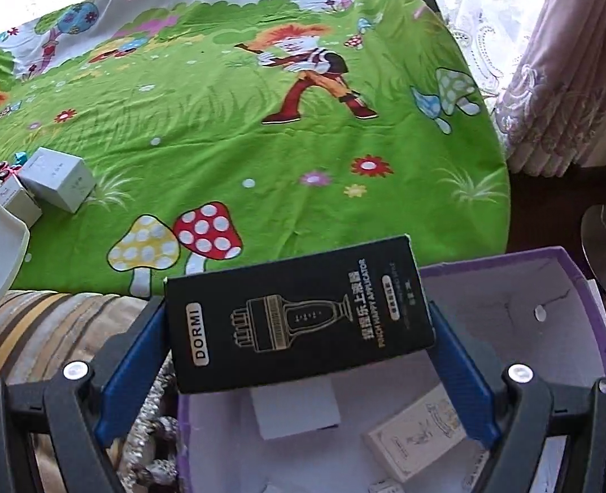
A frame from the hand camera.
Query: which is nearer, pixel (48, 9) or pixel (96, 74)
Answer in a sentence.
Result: From the camera's viewpoint, the closer of pixel (48, 9) and pixel (96, 74) is pixel (96, 74).
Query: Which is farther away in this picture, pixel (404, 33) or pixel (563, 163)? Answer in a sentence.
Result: Of pixel (404, 33) and pixel (563, 163), the one farther from the camera is pixel (563, 163).
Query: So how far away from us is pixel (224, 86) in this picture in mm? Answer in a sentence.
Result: The image puts pixel (224, 86) at a depth of 373 millimeters.
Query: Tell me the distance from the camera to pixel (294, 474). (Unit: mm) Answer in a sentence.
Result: In camera coordinates, pixel (294, 474) has a depth of 257 millimeters.
